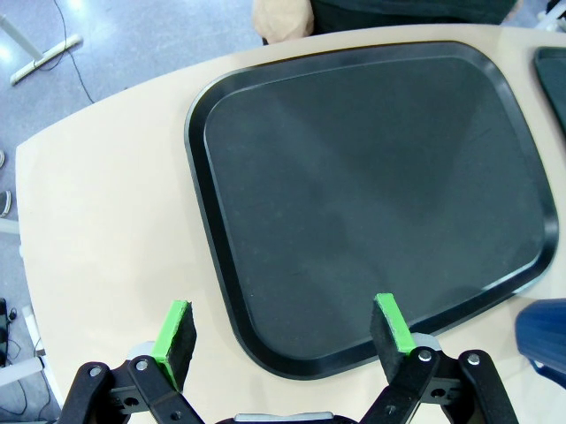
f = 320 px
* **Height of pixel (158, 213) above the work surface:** 0.0 cm
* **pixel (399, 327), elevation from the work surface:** 14.2 cm
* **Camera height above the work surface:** 25.4 cm
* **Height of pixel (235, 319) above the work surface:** 1.7 cm
